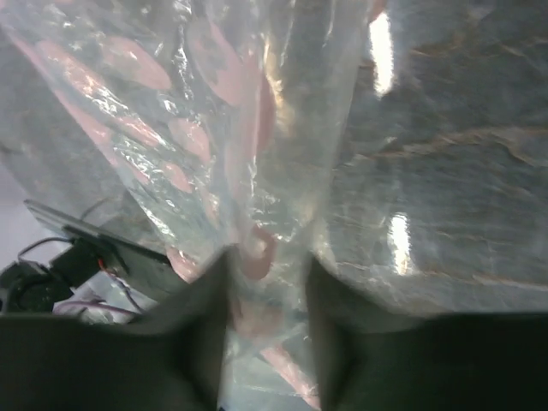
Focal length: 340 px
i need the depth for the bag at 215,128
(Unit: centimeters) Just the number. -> 19.4
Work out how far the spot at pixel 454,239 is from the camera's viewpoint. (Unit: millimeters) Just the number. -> 151
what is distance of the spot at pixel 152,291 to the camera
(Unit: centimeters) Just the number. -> 50.9
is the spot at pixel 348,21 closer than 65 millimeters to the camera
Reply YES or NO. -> NO
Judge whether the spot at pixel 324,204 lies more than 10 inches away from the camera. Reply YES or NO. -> NO
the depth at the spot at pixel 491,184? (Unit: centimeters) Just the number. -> 12.7
